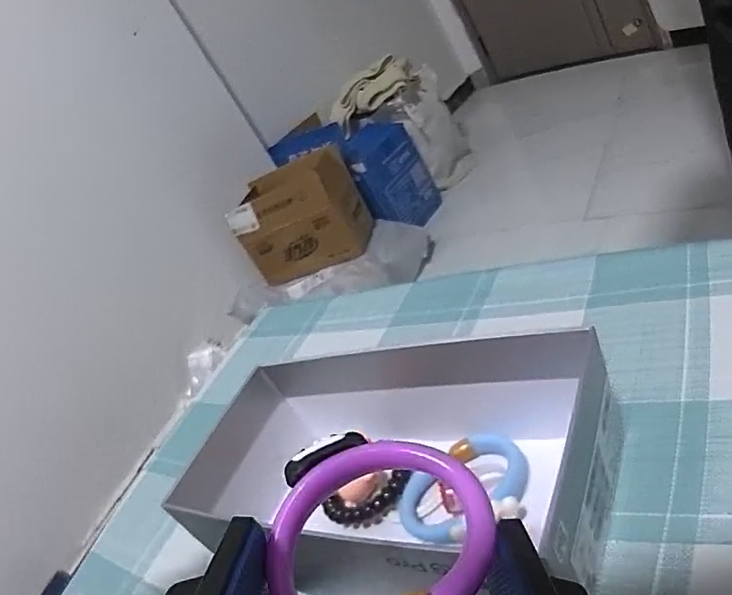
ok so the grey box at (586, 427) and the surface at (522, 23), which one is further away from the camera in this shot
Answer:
the surface at (522, 23)
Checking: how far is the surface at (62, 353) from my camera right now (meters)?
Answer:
0.999m
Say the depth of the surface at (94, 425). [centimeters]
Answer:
103.5cm
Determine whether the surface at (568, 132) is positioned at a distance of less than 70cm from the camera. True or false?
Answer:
false
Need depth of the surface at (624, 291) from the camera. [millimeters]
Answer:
299mm
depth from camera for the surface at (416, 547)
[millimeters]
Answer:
151mm
